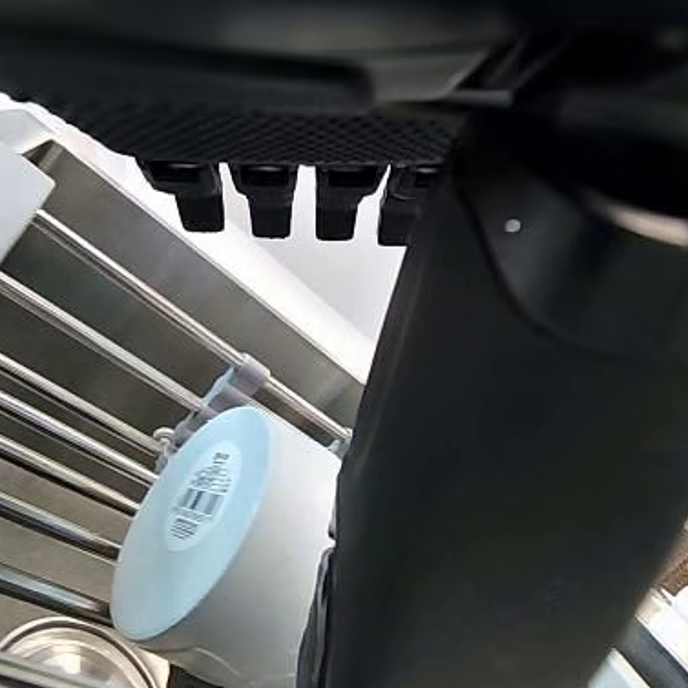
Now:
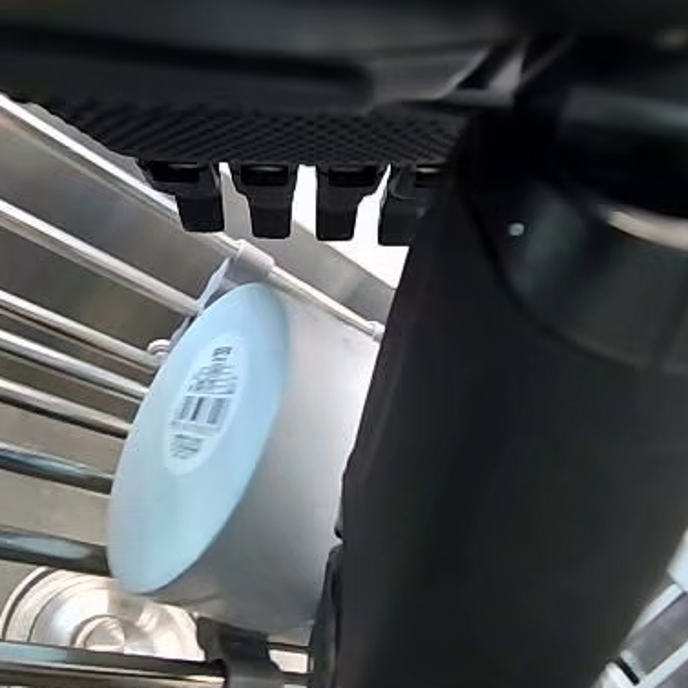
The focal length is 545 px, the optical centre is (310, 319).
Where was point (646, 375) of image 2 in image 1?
on the gripper
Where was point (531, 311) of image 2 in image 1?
on the gripper
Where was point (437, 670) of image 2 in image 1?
on the gripper
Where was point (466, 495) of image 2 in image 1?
on the gripper
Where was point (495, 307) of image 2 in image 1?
on the gripper
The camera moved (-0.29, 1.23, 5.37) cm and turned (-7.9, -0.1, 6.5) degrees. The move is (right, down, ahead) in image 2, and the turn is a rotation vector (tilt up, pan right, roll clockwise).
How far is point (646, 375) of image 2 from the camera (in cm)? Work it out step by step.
Match in image 1: it moves with the camera, so can't triangulate
Depth by eye ≈ 4.5 cm
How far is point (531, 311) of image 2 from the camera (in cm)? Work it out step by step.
Match in image 1: it moves with the camera, so can't triangulate
Depth by eye ≈ 4.6 cm
